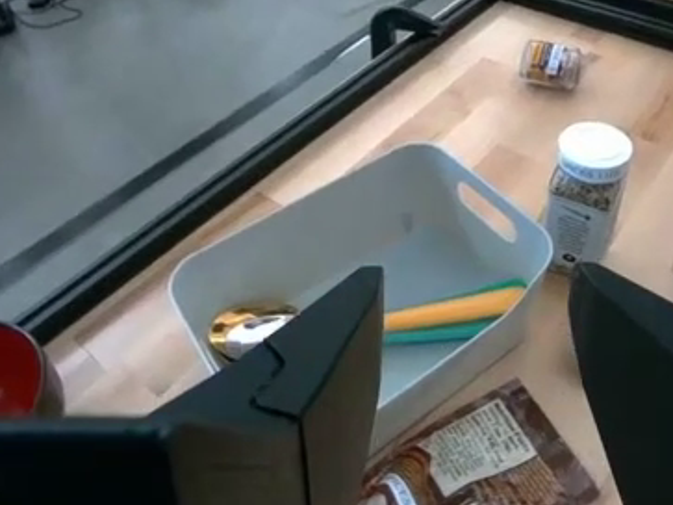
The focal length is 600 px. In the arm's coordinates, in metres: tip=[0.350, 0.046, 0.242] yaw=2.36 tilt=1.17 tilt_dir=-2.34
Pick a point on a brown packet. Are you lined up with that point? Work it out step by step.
Brown packet: pixel (464, 457)
Going straight down, the gripper lands: below the image
Error right in the image ≈ 0.002 m
Error up in the image ≈ 0.071 m
Image right, in the arm's axes = (cos(yaw), sin(yaw)) = (cos(2.36), sin(2.36)) = (-0.710, 0.704)
Image up, in the arm's axes = (-sin(yaw), cos(yaw)) = (-0.704, -0.710)
Move = error right × image right + error up × image up = 0.002 × (-0.710, 0.704) + 0.071 × (-0.704, -0.710) = (-0.051, -0.049) m
New position = tip + move = (0.350, 0.046) + (-0.051, -0.049) = (0.299, -0.003) m
Distance to move = √((-0.051)² + (-0.049)²) = 0.071 m
Lined up (within 0.02 m)? 0.071 ≥ 0.02, so no
